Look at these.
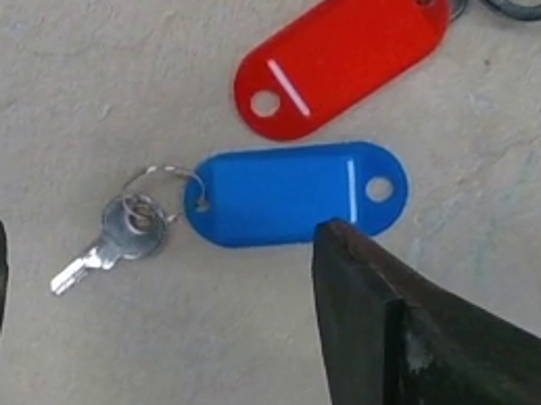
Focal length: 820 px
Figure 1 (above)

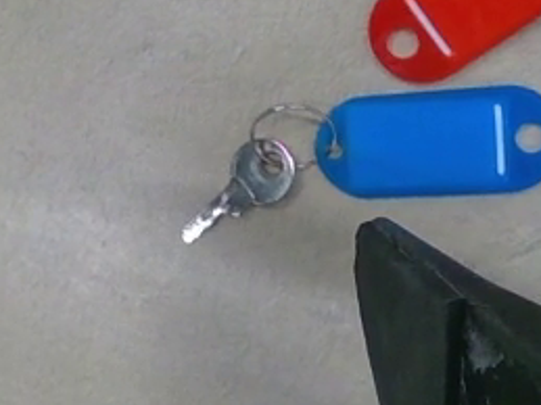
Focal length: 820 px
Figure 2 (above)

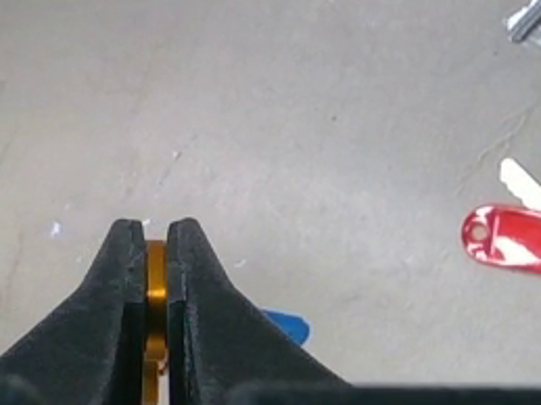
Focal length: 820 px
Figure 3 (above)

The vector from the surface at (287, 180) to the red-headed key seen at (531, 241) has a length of 102 millimeters.
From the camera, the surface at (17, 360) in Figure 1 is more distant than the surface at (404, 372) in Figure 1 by 95 millimeters.
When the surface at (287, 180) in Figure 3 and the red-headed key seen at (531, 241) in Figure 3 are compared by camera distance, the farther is the surface at (287, 180) in Figure 3.
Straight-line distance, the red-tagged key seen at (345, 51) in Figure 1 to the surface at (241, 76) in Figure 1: 22 millimeters.
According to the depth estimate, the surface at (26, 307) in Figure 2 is 205 millimeters from the camera.
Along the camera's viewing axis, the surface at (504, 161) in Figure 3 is 318 millimeters out.
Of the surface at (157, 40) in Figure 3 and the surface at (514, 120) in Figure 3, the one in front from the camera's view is the surface at (514, 120) in Figure 3.
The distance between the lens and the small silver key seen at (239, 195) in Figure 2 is 186 millimeters.
